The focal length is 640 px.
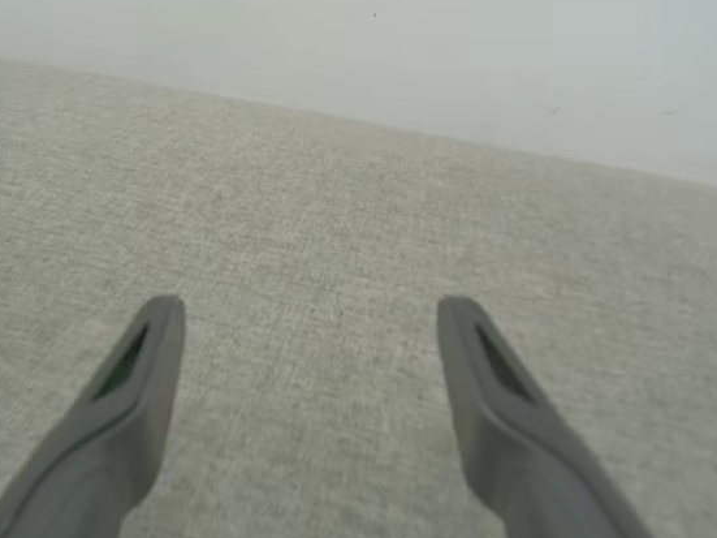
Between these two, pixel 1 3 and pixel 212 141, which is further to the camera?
pixel 1 3

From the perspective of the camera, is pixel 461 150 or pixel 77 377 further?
pixel 461 150

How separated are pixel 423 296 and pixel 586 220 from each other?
0.084 metres

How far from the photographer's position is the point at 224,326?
0.146m

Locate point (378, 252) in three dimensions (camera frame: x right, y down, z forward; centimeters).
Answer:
(0.5, -0.5, 18.1)

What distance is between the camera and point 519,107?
438 mm

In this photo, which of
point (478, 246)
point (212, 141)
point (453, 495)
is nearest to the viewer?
point (453, 495)

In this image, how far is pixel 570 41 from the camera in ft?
1.350

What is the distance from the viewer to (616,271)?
0.192 metres

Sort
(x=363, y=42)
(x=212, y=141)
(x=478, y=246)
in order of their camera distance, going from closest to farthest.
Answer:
(x=478, y=246), (x=212, y=141), (x=363, y=42)

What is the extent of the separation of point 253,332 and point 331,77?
0.339m

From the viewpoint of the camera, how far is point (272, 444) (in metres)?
0.120

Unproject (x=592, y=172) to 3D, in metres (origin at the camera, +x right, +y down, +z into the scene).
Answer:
(0.093, -0.039, 0.263)

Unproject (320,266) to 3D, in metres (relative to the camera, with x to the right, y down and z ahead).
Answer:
(-0.010, -0.001, 0.171)

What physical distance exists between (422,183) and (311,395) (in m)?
0.120

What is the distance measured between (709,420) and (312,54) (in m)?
0.367

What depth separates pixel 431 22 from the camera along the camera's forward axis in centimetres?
41.9

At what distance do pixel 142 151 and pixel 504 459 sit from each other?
180 mm

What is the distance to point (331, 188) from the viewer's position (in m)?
0.214

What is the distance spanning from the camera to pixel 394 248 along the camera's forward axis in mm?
185

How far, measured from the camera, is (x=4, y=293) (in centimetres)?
14.4

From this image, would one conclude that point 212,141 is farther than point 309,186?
Yes

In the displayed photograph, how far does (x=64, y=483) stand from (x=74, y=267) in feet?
0.312
